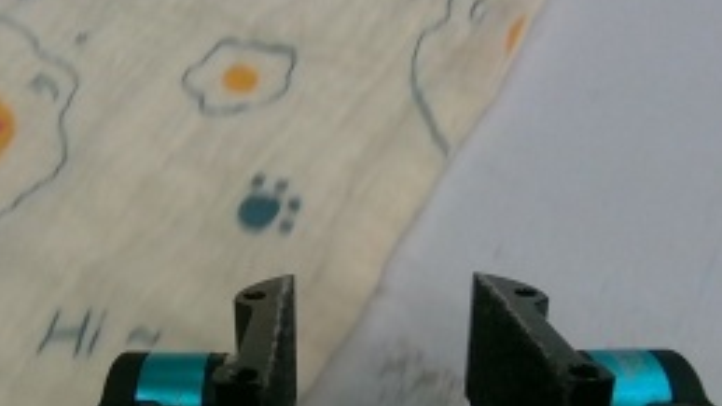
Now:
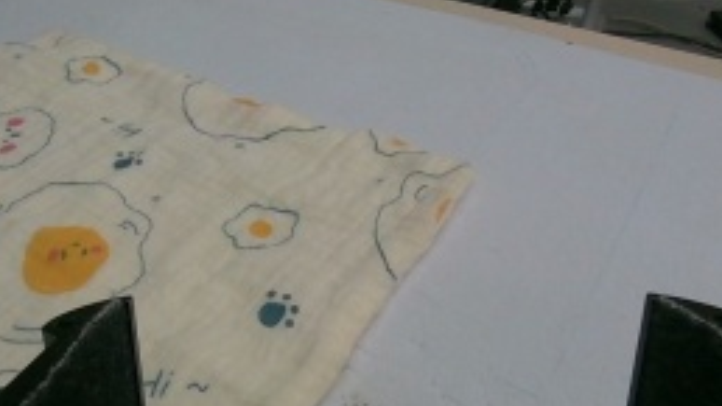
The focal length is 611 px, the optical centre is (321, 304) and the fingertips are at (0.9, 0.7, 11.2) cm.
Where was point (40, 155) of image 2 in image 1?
out of view
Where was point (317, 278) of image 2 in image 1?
[328, 154]
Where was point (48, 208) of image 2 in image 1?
out of view
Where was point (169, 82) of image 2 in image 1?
out of view
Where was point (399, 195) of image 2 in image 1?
[446, 14]
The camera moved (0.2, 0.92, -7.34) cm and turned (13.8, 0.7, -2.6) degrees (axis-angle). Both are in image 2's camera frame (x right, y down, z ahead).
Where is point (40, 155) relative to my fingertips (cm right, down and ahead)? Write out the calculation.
In image 1: out of view, so can't triangulate
Depth: about 28.4 cm
Right of the camera: about -13.2 cm
Down from the camera: about -7.0 cm
From the fingertips = (right, down, depth) - fingertips = (-13.2, -7.0, 28.4) - (0.9, 0.7, 11.2) = (-14.1, -7.7, 17.2) cm
Is that point where the fingertips would close? no
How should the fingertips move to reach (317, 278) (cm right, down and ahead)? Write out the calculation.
In image 1: (328, 154)
Lens distortion: small
Without the rotation = (328, 154) rotated by (-13.8, -0.7, 2.6) degrees = (324, 304)
Disparity in y = 304 - 278 = 26 px
Pixels from centre = 304 - 304 = 0 px
Depth = (focal length * move down - pixels from centre * move ahead) / disparity = (611 * 0.92 - 0 * (-7.34)) / 26 = (562.12 - 0) / 26 = 562.12 / 26 = 21.6 cm
Right of the camera = (x - centre x) * depth / focal length = (317 - 321) * 21.6 / 611 = -0.1 cm
Down from the camera = (y - centre y) * depth / focal length = (278 - 304) * 21.6 / 611 = -0.9 cm
From the fingertips = (right, down, depth) - fingertips = (-0.1, -0.9, 21.6) - (0.9, 0.7, 11.2) = (-1.0, -1.6, 10.4) cm
Is that point where the fingertips would close? no
